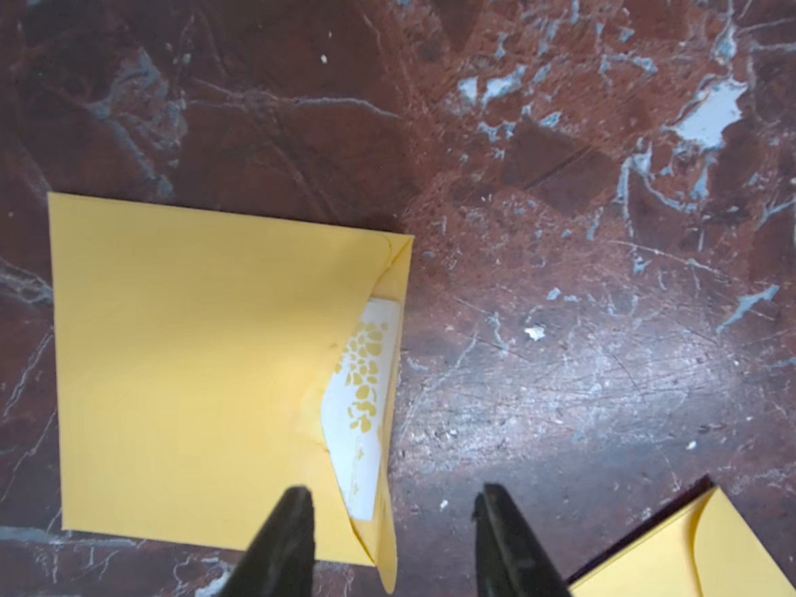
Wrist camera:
How far forward, along the gripper's axis, is the yellow envelope at (203, 373) from the tips of the jaws? A rough figure will do. Tell me briefly.
Roughly 5 centimetres.
gripper to the yellow envelope at (203, 373): go left or go right? Tell me briefly.
Going by the photo, left.
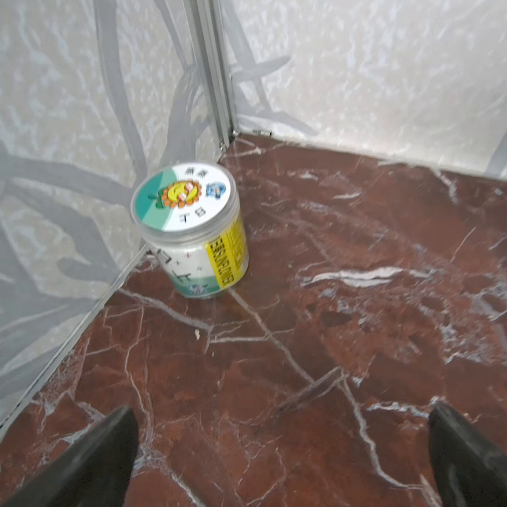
How far forward, along the gripper's axis, is the jar from the tips of the jaws? A rough figure will do. Tell me briefly.
Roughly 14 centimetres.
gripper to the jar: go left or go right? Tell me briefly.
Going by the photo, left.
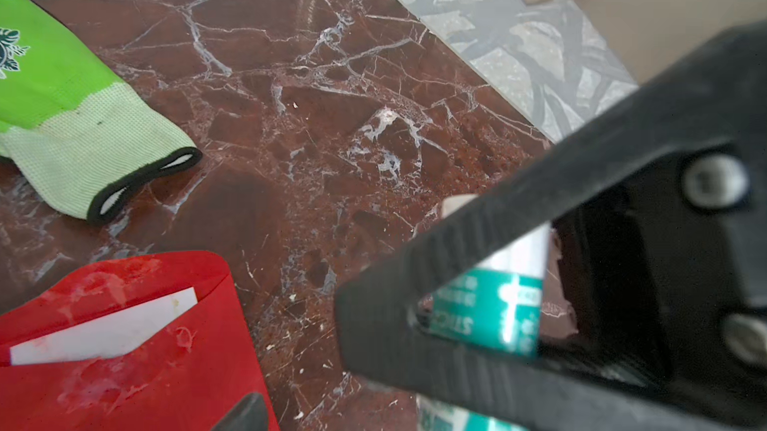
gripper to the glue stick at (489, 315): go left or go right? Tell me briefly.
Going by the photo, right.
